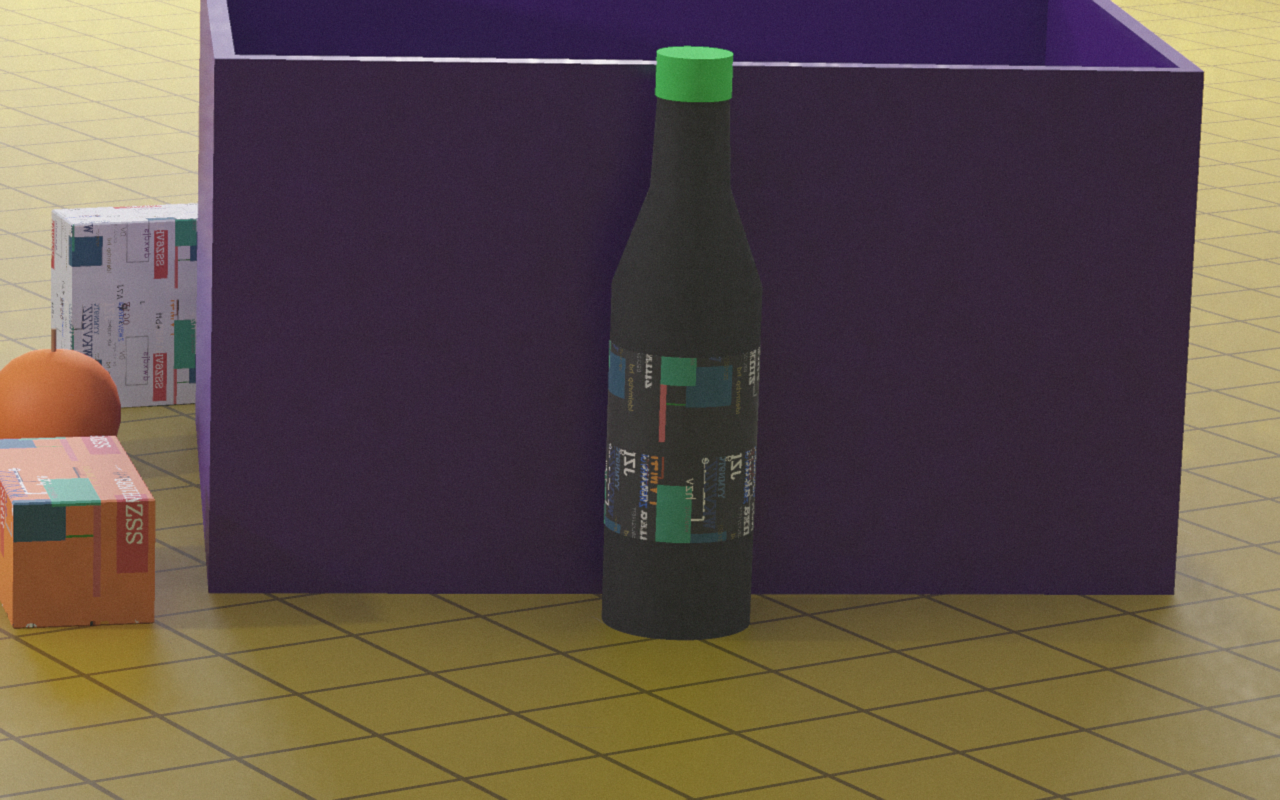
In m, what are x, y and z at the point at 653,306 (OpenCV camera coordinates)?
(0.005, -0.037, 1.907)

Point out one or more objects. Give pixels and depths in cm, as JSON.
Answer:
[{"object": "box", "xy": [75, 534], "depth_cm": 191.8}]

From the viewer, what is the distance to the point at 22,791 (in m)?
1.721

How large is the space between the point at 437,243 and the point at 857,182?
0.172 m

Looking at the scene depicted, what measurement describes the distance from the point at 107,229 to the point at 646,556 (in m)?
0.442

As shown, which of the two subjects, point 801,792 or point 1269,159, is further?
point 1269,159

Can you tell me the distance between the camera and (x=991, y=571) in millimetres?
2014

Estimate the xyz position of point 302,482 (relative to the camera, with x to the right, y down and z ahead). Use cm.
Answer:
(-13.7, 3.3, 197.4)

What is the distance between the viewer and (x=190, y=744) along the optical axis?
5.843 feet

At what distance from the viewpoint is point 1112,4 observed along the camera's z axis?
84.55 inches

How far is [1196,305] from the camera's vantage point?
2594mm

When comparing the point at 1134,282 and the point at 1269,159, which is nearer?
the point at 1134,282

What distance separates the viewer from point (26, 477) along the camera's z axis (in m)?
1.949

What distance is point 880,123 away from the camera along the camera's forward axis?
1965 mm

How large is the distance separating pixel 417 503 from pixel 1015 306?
0.257 metres

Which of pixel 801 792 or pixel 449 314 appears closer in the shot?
pixel 801 792

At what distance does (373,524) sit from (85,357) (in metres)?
0.232

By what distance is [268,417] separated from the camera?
196.6 centimetres
